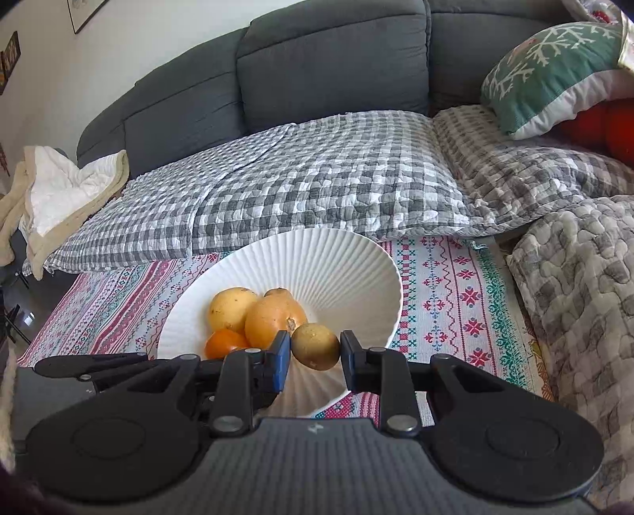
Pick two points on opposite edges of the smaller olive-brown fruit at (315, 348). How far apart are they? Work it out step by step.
Physical size ≈ 2.3 cm
Edges: (315, 323), (315, 370)
Apparent size = 370 - 323 = 47 px
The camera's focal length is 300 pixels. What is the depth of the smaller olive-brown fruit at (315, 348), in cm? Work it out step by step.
Depth = focal length × physical size / apparent size = 300 × 2.3 / 47 = 14.7 cm
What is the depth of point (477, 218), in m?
0.254
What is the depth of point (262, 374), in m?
0.098
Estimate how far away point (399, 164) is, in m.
0.345
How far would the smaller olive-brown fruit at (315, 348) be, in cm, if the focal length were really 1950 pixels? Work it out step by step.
Depth = focal length × physical size / apparent size = 1950 × 2.3 / 47 = 95.4 cm
